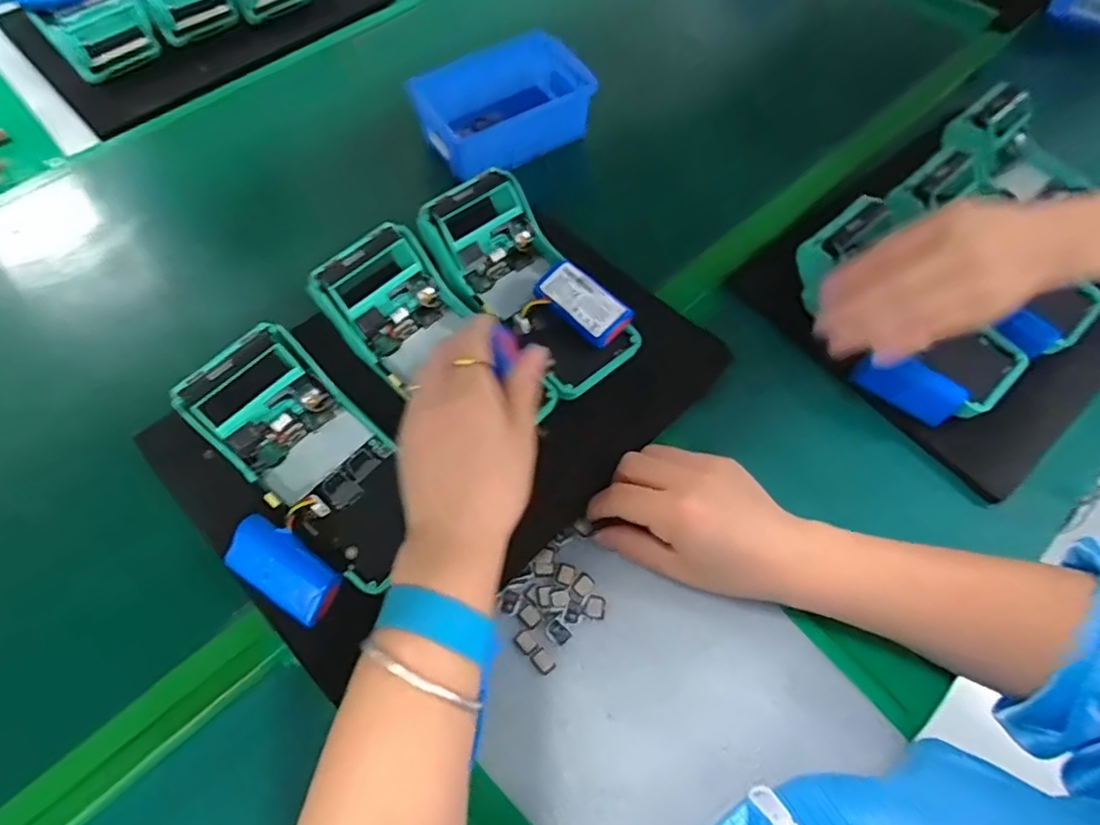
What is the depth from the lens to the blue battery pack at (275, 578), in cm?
34.1
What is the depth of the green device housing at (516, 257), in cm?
41.7
